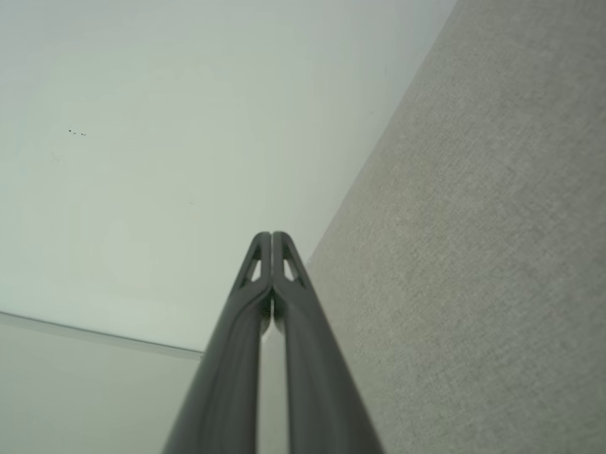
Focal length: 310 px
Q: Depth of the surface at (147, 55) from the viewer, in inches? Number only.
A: 19.8
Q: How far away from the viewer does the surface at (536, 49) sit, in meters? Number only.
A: 0.200
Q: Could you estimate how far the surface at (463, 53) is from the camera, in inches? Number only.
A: 10.8
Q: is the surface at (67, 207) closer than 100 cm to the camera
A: Yes.
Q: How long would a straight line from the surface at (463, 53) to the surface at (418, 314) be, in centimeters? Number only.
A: 22.3
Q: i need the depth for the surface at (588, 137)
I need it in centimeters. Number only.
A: 16.0
